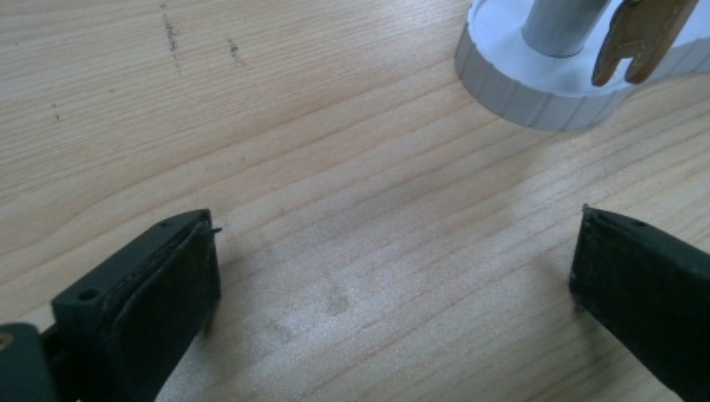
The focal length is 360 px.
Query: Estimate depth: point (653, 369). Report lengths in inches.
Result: 2.6 in from the camera.
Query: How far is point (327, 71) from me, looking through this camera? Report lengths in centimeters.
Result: Maybe 12.9 cm.
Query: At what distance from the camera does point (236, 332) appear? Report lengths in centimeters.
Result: Roughly 9.0 cm.
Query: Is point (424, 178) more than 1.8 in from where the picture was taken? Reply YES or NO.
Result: YES.
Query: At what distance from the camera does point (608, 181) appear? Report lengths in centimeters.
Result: 10.8 cm.
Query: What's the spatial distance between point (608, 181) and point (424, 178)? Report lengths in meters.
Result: They're about 0.055 m apart.
